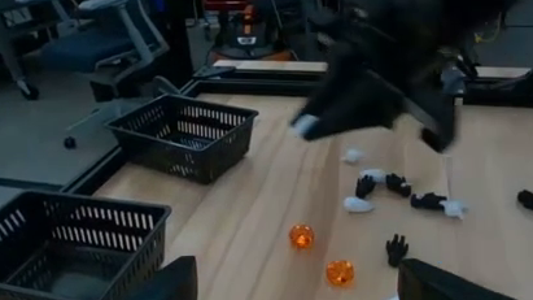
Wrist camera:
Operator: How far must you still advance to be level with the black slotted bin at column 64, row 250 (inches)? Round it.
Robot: 10
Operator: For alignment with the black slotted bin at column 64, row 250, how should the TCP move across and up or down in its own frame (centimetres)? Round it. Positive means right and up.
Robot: -21, -12
